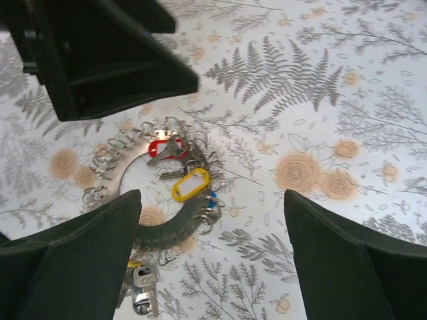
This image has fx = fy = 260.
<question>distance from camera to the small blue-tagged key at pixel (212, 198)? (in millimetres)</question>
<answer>approx. 285 mm</answer>
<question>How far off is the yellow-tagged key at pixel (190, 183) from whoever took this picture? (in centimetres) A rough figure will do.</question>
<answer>approx. 29 cm</answer>
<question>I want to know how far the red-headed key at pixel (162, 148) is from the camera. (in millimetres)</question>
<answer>approx. 311 mm</answer>
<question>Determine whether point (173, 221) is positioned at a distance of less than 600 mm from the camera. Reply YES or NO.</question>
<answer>YES</answer>
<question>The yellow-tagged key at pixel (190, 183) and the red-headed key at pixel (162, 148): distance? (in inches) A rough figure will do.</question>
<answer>approx. 2 in</answer>
